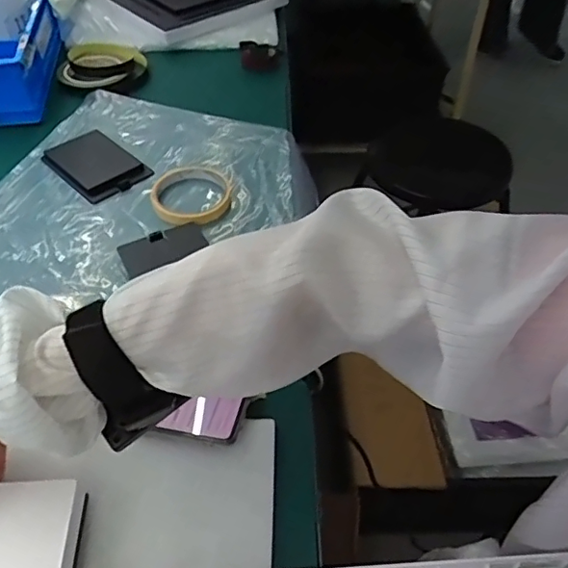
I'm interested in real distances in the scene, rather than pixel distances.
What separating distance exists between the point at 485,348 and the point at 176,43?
764 mm

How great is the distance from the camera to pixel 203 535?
0.375 meters

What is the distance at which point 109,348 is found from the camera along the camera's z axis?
0.292 meters

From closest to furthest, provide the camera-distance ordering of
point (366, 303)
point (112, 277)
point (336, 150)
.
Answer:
point (366, 303), point (112, 277), point (336, 150)

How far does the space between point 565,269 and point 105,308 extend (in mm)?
226

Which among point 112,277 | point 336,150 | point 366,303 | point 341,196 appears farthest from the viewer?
point 336,150

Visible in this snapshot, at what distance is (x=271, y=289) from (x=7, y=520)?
0.730 feet

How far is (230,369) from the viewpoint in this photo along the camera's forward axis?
0.983ft

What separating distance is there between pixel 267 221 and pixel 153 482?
0.999ft

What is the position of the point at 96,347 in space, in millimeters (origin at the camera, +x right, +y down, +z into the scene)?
(-99, 33, 290)

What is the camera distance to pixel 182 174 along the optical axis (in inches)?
25.38

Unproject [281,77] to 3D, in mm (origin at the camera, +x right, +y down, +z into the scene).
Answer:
(-4, -309, 819)

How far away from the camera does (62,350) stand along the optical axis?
288 mm

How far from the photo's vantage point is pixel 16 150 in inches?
27.32

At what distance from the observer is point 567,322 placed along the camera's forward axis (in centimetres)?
24.4

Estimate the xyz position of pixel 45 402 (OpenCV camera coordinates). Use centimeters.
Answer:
(-12.5, 6.2, 28.8)

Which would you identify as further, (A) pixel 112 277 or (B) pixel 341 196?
(A) pixel 112 277

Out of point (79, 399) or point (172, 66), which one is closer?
point (79, 399)

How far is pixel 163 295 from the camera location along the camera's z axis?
0.944ft

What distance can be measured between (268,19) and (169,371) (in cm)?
82.3

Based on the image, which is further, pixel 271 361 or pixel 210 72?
pixel 210 72

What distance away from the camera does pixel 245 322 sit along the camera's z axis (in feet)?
0.930

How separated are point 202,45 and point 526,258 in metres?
0.715
